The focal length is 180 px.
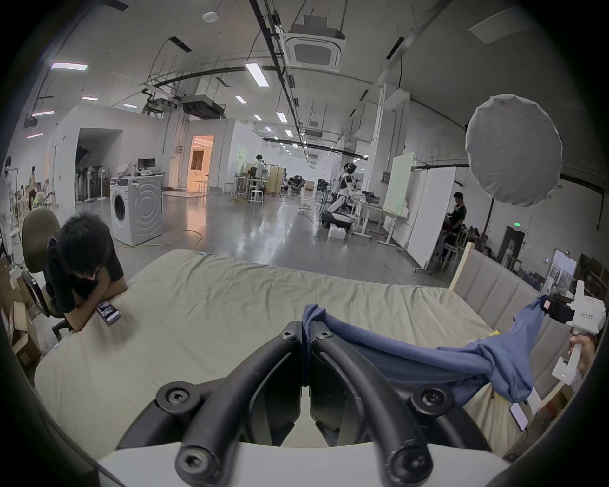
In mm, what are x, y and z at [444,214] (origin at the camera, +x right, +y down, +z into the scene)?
(2121, -449, 2191)

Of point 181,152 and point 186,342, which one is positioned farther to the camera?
point 181,152

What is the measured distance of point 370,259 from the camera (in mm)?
2776

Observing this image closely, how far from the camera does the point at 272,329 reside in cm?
57.4

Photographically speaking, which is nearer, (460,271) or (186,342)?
(186,342)

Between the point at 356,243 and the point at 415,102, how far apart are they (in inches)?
242.95

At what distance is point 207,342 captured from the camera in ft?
1.491

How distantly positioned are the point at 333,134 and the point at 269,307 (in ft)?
25.914

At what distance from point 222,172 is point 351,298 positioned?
6.823m

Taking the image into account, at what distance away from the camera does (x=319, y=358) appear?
0.250 ft

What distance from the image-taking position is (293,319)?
0.645 meters

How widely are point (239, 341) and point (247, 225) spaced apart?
3.141m

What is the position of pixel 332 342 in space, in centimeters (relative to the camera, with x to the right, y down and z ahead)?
(1.3, 4.7, 7.8)

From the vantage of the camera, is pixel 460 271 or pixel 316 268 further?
pixel 316 268

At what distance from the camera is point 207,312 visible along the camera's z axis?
1.877 feet

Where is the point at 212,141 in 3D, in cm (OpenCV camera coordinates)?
(-349.4, -390.9, 560.6)

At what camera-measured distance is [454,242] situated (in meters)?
2.945

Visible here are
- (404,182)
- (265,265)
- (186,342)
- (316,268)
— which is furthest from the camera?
(404,182)

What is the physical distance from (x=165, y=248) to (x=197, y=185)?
18.038ft

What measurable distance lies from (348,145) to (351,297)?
7288 millimetres

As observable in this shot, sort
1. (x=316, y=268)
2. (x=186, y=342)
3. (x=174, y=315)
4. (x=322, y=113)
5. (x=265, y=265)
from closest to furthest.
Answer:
(x=186, y=342) → (x=174, y=315) → (x=265, y=265) → (x=316, y=268) → (x=322, y=113)

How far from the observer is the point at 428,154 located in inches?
235.32

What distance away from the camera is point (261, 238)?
115.25 inches
